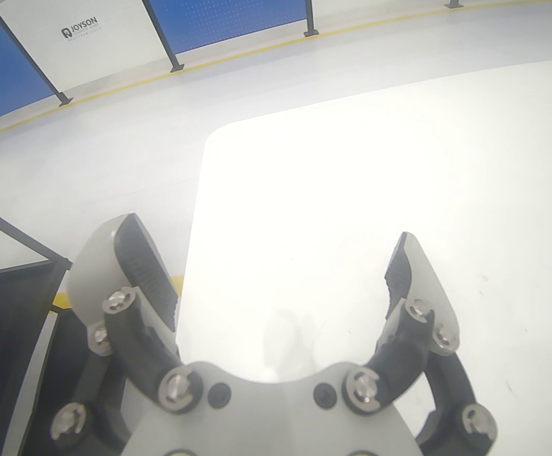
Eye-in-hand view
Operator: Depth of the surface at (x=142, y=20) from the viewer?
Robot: Looks like 2293 mm.
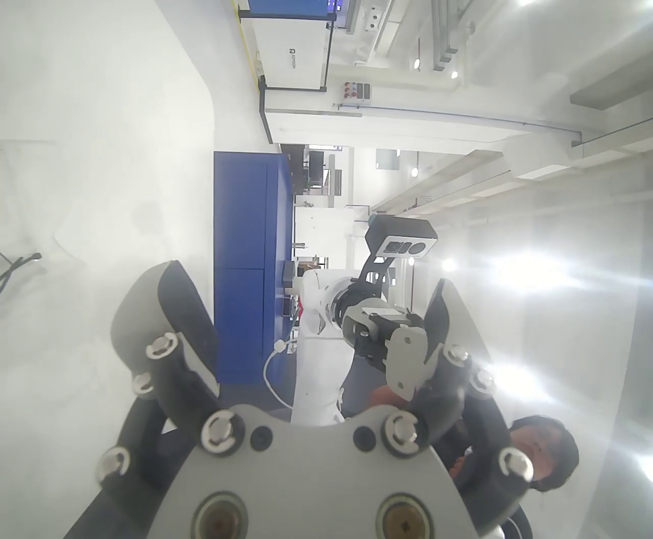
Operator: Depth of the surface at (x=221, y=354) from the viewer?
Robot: Looks like 640 mm.
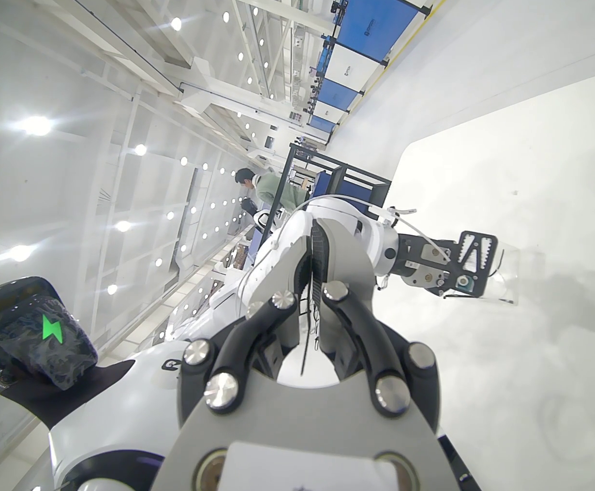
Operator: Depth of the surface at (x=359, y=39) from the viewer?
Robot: Looks like 3545 mm.
